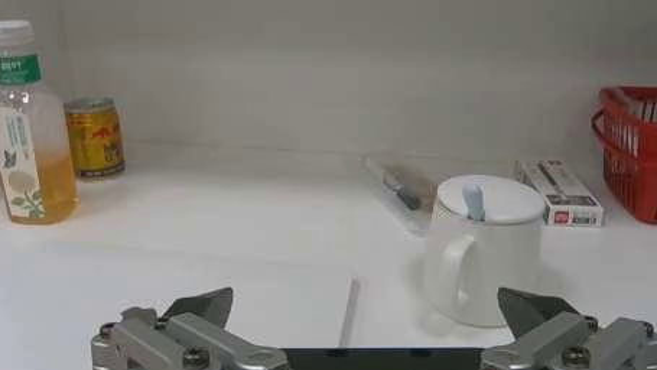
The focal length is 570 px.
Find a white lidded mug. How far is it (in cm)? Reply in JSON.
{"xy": [483, 247], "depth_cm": 42.4}
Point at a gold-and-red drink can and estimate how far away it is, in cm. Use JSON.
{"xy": [93, 138], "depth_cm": 67.6}
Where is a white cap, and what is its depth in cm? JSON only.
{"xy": [10, 33], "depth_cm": 53.4}
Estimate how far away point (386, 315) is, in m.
0.46
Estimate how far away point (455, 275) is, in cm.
40.7
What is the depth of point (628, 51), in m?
0.71
